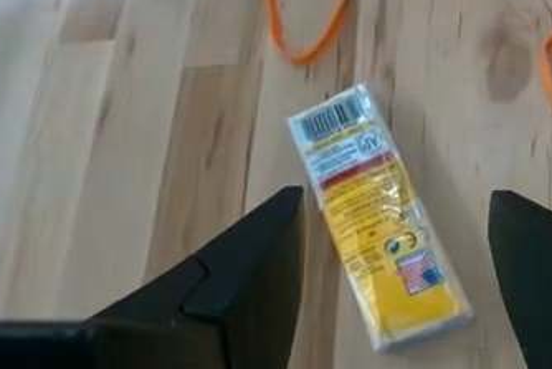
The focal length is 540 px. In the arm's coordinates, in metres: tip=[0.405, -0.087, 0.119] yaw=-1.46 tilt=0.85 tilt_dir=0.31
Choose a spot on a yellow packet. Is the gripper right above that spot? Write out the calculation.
Yellow packet: pixel (397, 265)
Spot straight below the gripper: (431, 298)
Offset right in the picture ≈ -0.012 m
Offset up in the picture ≈ 0.011 m
Picture right, in the arm's axes = (cos(yaw), sin(yaw)) = (cos(-1.46), sin(-1.46)) = (0.111, -0.994)
Picture up, in the arm's axes = (-sin(yaw), cos(yaw)) = (0.994, 0.111)
Move = offset right × picture right + offset up × picture up = -0.012 × (0.111, -0.994) + 0.011 × (0.994, 0.111) = (0.010, 0.013) m
Goal = tip + move = (0.405, -0.087) + (0.010, 0.013) = (0.415, -0.074) m
Length of the move = √(0.010² + 0.013²) = 0.016 m
Lined up (within 0.02 m)? 0.016 < 0.02, so yes
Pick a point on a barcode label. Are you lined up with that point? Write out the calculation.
Barcode label: pixel (323, 123)
Spot straight below the gripper: (431, 298)
Offset right in the picture ≈ -0.039 m
Offset up in the picture ≈ 0.069 m
Picture right, in the arm's axes = (cos(yaw), sin(yaw)) = (cos(-1.46), sin(-1.46)) = (0.111, -0.994)
Picture up, in the arm's axes = (-sin(yaw), cos(yaw)) = (0.994, 0.111)
Move = offset right × picture right + offset up × picture up = -0.039 × (0.111, -0.994) + 0.069 × (0.994, 0.111) = (0.064, 0.046) m
Goal = tip + move = (0.405, -0.087) + (0.064, 0.046) = (0.469, -0.041) m
Length of the move = √(0.064² + 0.046²) = 0.079 m
Lined up (within 0.02 m)? 0.079 ≥ 0.02, so no
